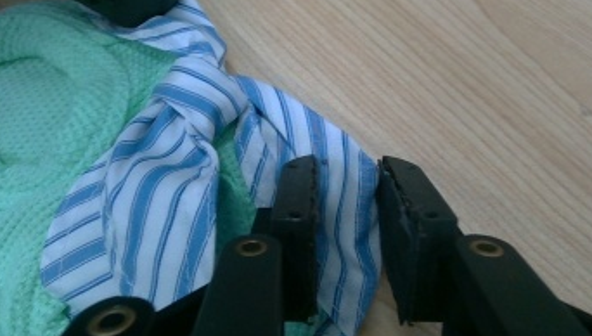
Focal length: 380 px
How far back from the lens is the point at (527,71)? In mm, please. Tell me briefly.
The z-distance from the camera to the point at (527,71) is 118 mm.
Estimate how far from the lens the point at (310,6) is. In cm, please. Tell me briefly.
The distance between the lens and the point at (310,6) is 13.6 cm.
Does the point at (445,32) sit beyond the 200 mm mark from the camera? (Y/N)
N
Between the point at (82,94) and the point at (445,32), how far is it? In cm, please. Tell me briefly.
The 3D distance between the point at (445,32) and the point at (82,94) comes to 12.6 cm.
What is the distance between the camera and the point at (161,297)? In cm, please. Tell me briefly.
From the viewpoint of this photo, the point at (161,297) is 8.4 cm away.
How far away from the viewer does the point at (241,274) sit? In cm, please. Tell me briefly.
The range from the camera to the point at (241,274) is 6.1 cm.
